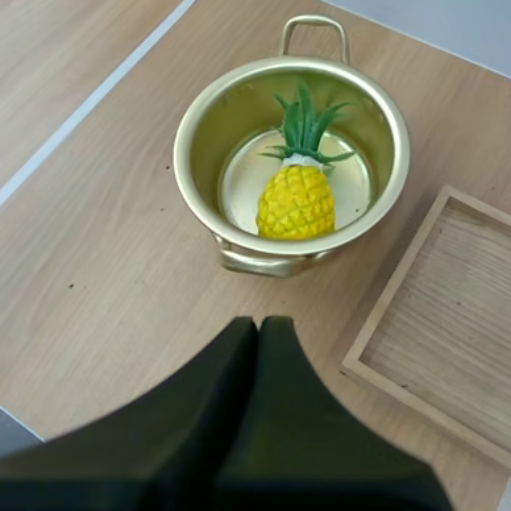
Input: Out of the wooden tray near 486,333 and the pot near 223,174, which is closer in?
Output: wooden tray
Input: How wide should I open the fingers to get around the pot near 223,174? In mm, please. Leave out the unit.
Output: 164
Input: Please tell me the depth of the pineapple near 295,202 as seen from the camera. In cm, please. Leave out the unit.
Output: 35.4
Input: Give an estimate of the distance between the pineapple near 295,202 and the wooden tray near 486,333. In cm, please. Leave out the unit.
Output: 16.5
